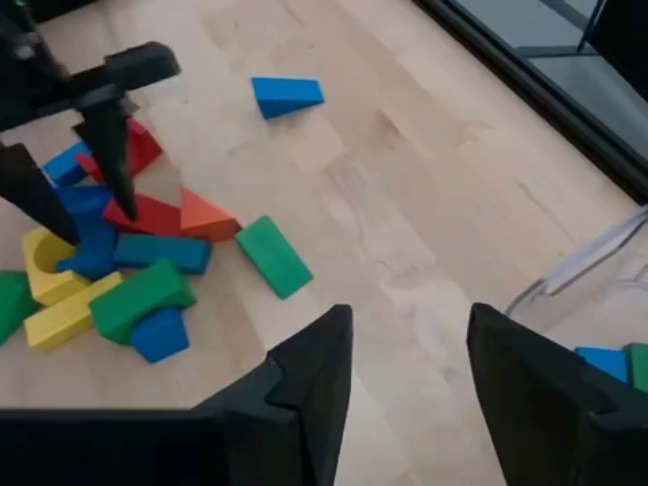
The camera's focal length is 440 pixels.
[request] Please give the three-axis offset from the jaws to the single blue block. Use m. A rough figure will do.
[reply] 0.09 m to the left, 0.04 m up, 0.32 m forward.
